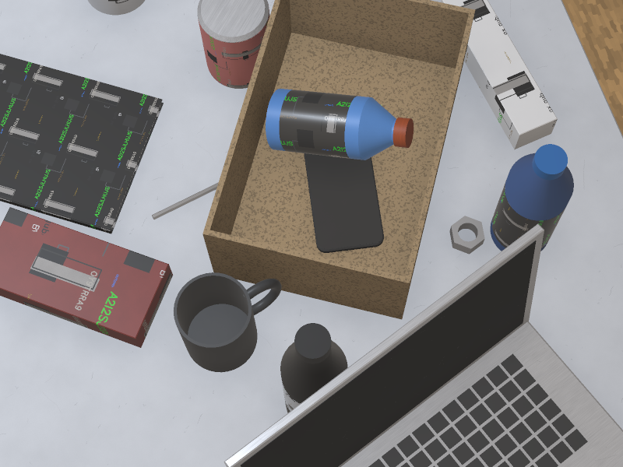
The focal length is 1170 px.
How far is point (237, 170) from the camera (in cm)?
118.3
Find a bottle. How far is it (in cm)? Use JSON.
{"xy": [533, 196], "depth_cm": 109.2}
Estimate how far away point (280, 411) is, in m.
1.169
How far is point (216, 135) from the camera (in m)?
1.276
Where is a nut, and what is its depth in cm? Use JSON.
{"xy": [470, 226], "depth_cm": 122.5}
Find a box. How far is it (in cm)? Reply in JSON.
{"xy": [80, 277], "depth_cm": 118.2}
